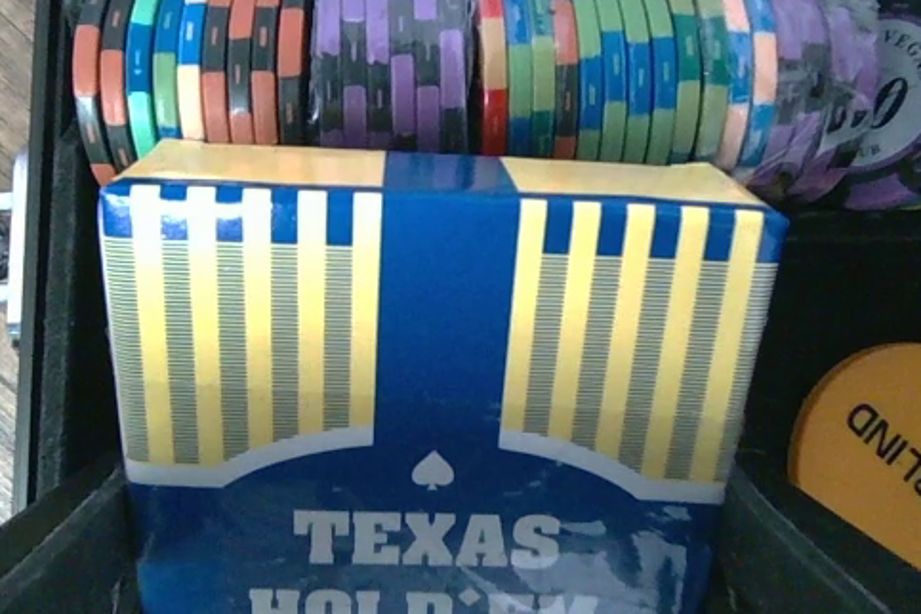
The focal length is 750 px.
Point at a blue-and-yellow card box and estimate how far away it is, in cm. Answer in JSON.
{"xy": [435, 389], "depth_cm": 7.3}
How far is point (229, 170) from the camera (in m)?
0.074
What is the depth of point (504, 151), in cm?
10.9
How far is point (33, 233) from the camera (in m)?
0.113
